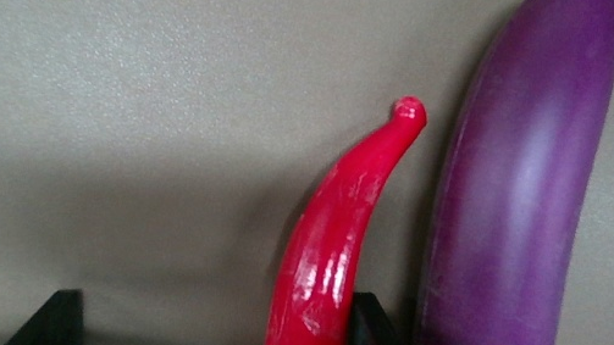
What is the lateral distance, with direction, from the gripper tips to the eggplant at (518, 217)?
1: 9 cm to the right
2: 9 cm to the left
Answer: 1
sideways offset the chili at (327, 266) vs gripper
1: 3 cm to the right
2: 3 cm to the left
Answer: 1
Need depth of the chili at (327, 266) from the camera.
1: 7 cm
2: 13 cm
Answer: 2
